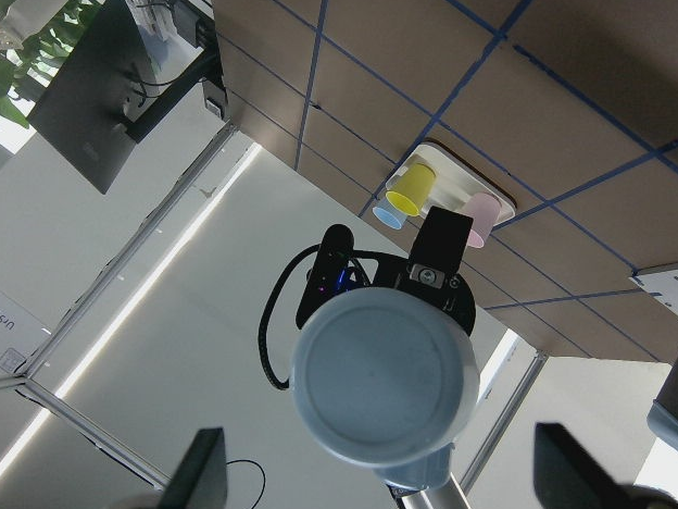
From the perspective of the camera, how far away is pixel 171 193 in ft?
5.037

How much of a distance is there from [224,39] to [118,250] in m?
0.752

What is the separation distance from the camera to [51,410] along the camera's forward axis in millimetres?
1372

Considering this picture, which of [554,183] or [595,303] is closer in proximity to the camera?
[554,183]

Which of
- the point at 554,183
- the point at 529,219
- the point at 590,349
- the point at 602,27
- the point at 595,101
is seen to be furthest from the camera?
the point at 590,349

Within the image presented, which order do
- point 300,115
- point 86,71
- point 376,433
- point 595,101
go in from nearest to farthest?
1. point 376,433
2. point 595,101
3. point 86,71
4. point 300,115

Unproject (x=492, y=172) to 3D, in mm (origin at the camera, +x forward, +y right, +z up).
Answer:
(877, 267, 142)

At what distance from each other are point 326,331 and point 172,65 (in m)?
1.478

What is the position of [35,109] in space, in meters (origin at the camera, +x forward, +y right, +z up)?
(0.940, -0.567, 0.271)

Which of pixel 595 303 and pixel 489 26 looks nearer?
pixel 489 26

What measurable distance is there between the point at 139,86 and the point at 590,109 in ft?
3.408

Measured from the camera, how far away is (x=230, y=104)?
1395mm

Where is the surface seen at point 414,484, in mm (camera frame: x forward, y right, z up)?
(447, 67, -203)

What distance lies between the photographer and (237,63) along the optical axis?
1142 mm

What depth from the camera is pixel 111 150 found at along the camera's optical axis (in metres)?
1.288

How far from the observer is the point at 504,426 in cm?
150.8

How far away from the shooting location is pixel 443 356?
16.8 centimetres

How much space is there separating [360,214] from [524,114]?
2.766ft

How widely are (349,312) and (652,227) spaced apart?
0.728 m

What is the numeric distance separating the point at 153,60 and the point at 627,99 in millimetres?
1281

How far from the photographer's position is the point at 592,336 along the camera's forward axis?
1223 millimetres

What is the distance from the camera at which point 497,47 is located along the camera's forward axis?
62.8cm

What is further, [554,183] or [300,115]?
[300,115]
